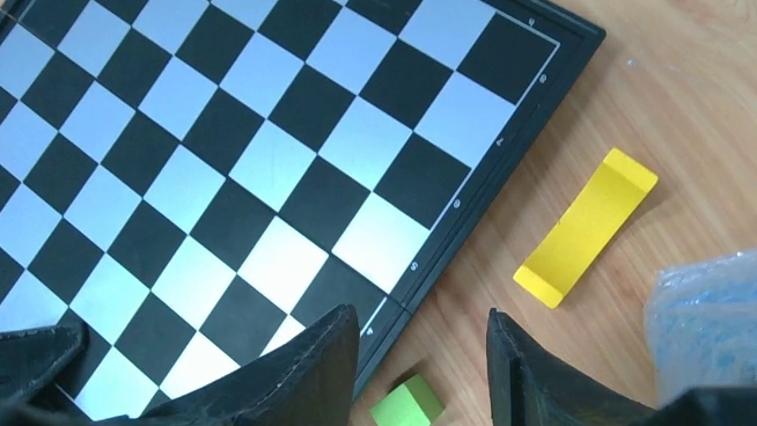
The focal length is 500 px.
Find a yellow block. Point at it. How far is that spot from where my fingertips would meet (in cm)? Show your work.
Where the fingertips would meet: pixel (419, 319), depth ~ 14.9 cm
Yellow block: pixel (587, 229), depth ~ 23.9 cm
Forward = object depth - fingertip depth = 23.9 - 14.9 = 9.0 cm
Right of the fingertips ~ 7.7 cm
Down from the fingertips ~ -3.2 cm
Distance = sqrt(forward**2 + right**2 + down**2) = sqrt(9.0**2 + 7.7**2 + (-3.2)**2) = 12.3 cm
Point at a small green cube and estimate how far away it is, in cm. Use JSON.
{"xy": [405, 410], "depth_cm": 25.0}
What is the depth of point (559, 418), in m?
0.066
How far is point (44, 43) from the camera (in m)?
0.290
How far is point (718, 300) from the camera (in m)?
0.207
